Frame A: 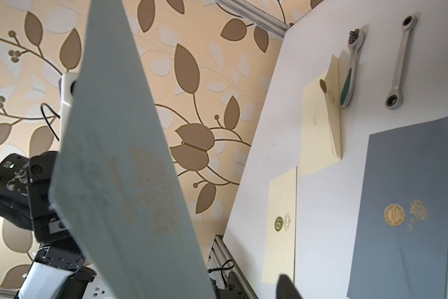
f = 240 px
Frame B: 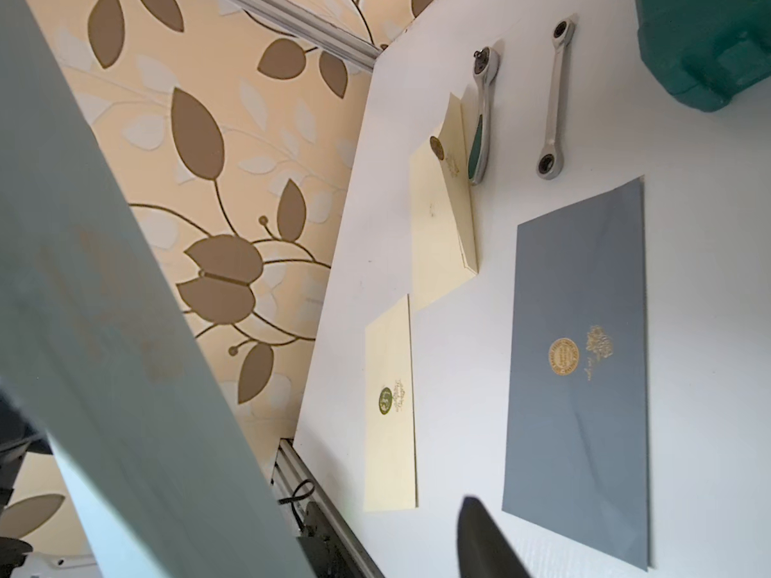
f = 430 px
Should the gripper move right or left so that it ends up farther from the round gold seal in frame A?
left
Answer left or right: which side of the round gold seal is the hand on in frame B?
left
